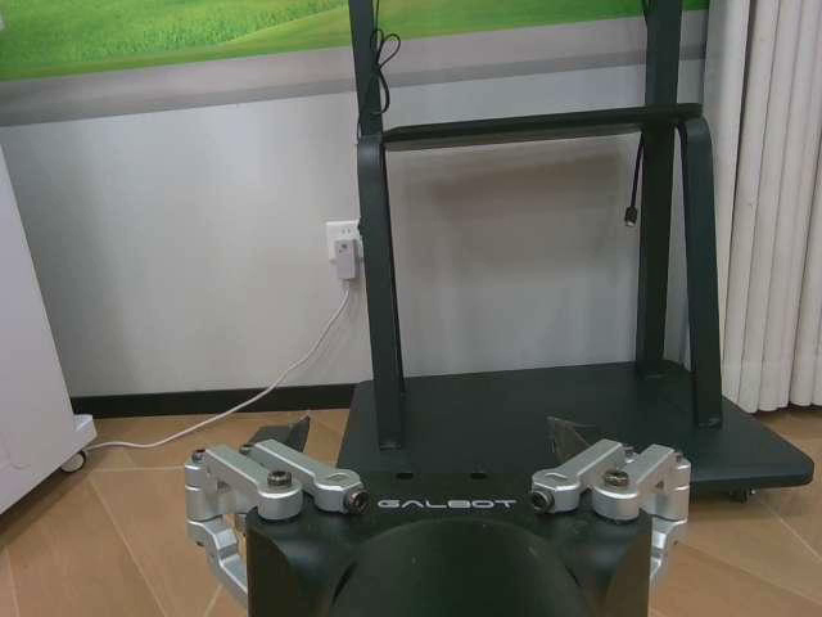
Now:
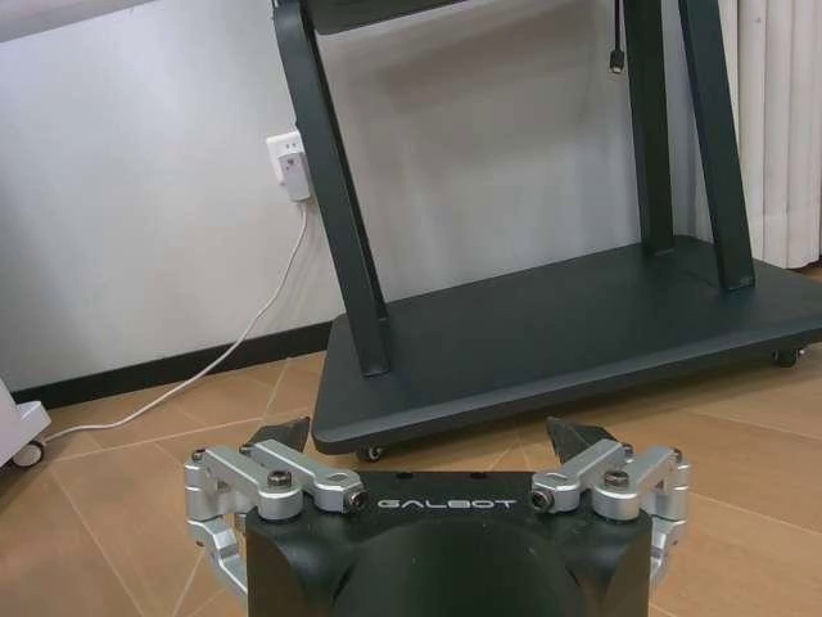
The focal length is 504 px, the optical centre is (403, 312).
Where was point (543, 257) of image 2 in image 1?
[548, 360]
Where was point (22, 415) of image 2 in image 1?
[77, 426]
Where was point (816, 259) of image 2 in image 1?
[784, 405]
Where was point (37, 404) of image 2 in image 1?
[90, 417]
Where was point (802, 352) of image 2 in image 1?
[753, 492]
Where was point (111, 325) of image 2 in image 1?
[159, 354]
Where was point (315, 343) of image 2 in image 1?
[334, 401]
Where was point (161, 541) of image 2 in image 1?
[187, 562]
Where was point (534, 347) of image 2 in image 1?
[527, 447]
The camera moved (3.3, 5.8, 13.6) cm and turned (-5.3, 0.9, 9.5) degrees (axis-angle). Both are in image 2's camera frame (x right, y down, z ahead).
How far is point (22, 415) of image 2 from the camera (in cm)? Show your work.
In image 1: (77, 426)
Lens distortion: small
Corrected for the turn = (77, 426) rotated by (5.3, -0.9, -9.5) degrees = (92, 431)
Disparity in x = 92 − 22 = 70 px
Pixels from centre = 92 − 403 = -311 px
Depth = (focal length × move right − pixels from centre × move ahead) ÷ disparity = (504 × 3.3 − (-311) × 13.6) ÷ 70 = (1663.2 − (-4229.6)) ÷ 70 = 5892.8 ÷ 70 = 84.2 cm
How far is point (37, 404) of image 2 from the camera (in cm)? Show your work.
In image 1: (90, 417)
Lens distortion: small
Corrected for the turn = (90, 417) rotated by (5.3, -0.9, -9.5) degrees = (103, 420)
Disparity in x = 103 − 37 = 66 px
Pixels from centre = 103 − 403 = -300 px
Depth = (focal length × move right − pixels from centre × move ahead) ÷ disparity = (504 × 3.3 − (-300) × 13.6) ÷ 66 = (1663.2 − (-4080)) ÷ 66 = 5743.2 ÷ 66 = 87.0 cm
